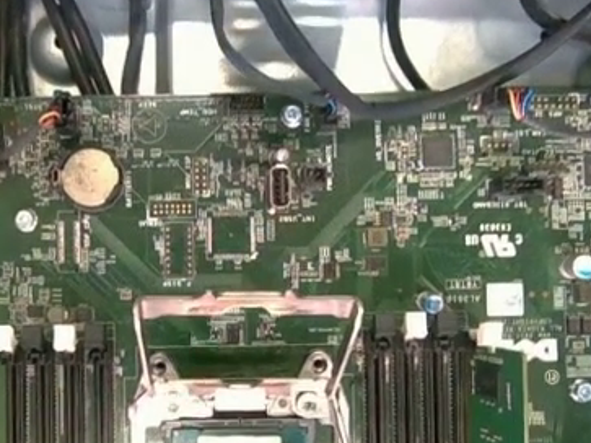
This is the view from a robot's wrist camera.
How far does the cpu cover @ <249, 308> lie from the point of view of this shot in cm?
22.5

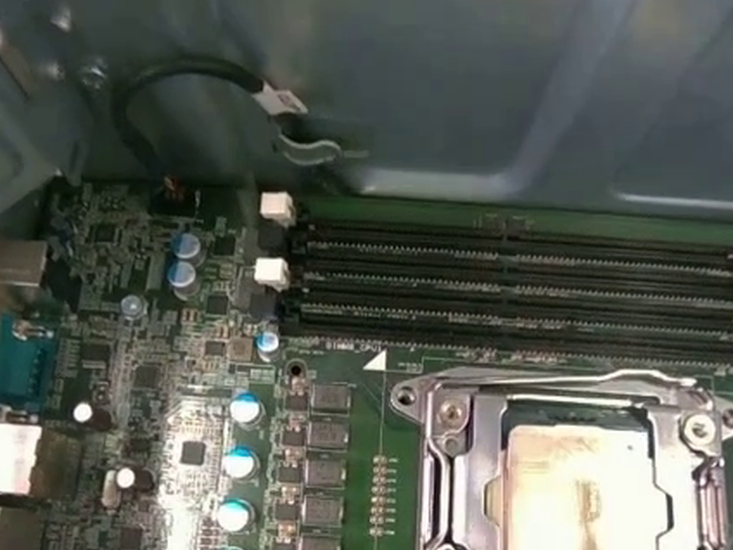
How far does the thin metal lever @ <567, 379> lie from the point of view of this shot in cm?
19.6

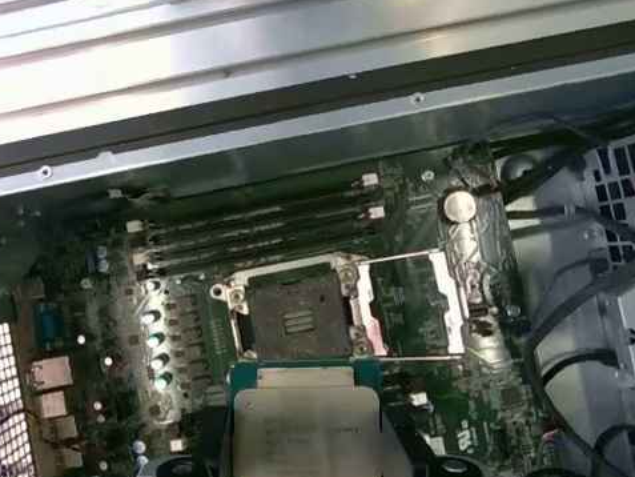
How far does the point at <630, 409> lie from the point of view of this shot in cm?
36.5

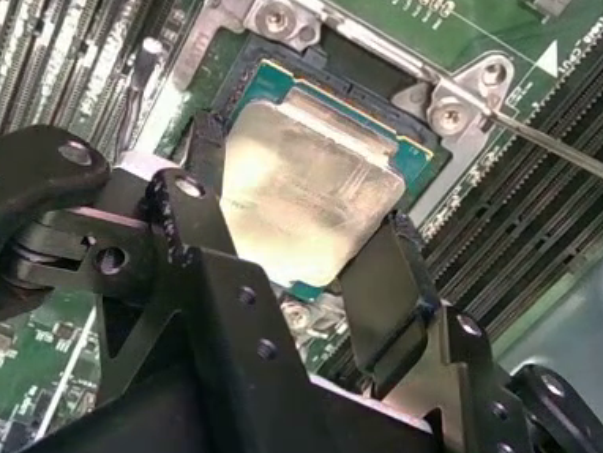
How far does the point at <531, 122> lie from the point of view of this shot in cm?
15.6

